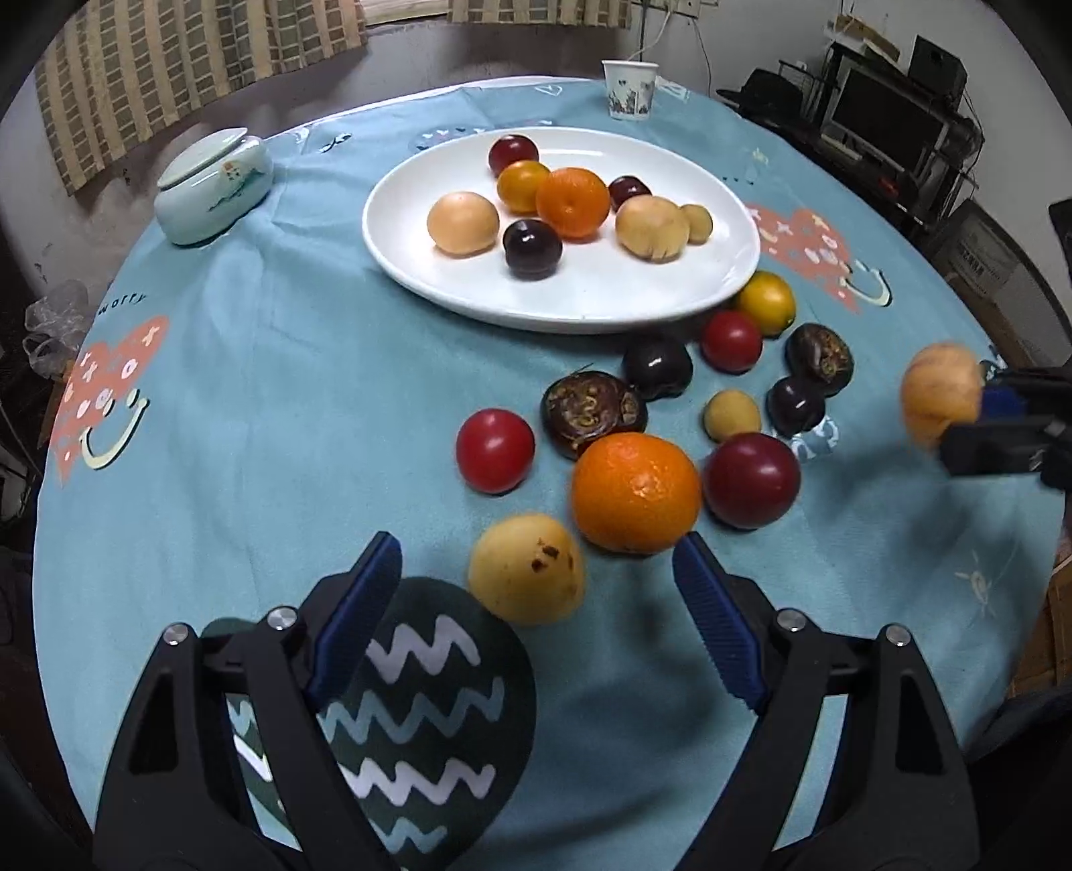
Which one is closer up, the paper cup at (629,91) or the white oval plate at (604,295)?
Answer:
The white oval plate.
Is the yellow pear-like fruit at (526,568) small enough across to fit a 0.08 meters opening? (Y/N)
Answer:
Y.
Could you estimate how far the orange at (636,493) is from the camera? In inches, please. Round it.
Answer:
5 inches.
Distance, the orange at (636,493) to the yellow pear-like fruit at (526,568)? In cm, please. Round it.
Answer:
4 centimeters.
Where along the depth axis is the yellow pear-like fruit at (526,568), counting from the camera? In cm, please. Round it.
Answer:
11 centimeters.
